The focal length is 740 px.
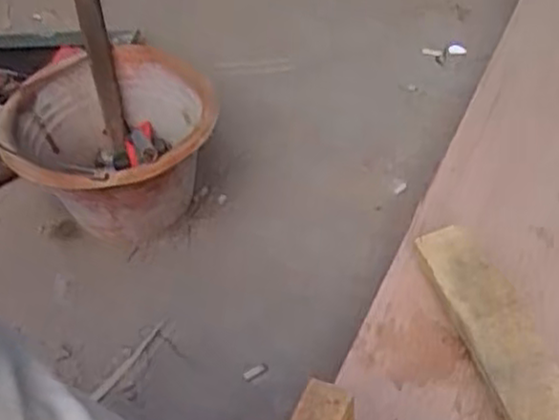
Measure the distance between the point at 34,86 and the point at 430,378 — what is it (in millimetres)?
616

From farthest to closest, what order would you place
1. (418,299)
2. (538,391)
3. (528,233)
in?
(528,233) → (418,299) → (538,391)

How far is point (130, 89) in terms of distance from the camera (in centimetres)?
103.5

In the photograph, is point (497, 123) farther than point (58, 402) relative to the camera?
Yes

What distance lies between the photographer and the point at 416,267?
2.442 feet

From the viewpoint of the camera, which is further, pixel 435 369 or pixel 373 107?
pixel 373 107

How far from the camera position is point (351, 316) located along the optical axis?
32.70 inches

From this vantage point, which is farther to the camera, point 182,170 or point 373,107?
point 373,107

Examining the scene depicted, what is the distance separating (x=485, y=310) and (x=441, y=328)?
0.07m

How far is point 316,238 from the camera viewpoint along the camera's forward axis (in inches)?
35.51

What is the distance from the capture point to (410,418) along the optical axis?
2.179ft

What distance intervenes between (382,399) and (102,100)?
555mm

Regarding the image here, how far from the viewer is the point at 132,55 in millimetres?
1028

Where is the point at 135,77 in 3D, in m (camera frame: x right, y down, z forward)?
(-0.194, -0.179, 1.022)

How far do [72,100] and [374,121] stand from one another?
46.5cm

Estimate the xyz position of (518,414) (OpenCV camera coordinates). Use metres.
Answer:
(0.183, 0.157, 0.556)

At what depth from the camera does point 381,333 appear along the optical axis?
720 millimetres

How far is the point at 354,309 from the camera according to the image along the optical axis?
33.10 inches

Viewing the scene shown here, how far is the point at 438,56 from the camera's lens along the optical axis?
116.7cm

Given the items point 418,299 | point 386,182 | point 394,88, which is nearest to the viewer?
point 418,299

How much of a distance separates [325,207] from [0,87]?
21.16 inches

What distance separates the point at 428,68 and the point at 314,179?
0.872 ft

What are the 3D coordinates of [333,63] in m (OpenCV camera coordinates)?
(0.091, -0.245, 1.253)
